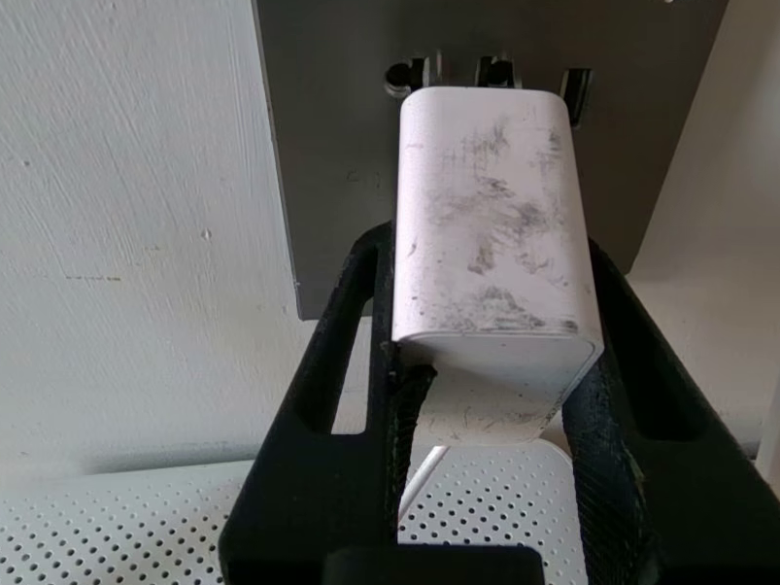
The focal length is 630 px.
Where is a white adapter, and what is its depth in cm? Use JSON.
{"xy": [493, 237], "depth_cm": 9.8}
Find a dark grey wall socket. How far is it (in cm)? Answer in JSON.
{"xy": [498, 4], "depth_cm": 11.5}
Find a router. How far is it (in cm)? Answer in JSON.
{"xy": [90, 518], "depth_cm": 20.0}
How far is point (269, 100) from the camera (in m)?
0.123
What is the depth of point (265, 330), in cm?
18.3
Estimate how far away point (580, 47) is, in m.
0.122
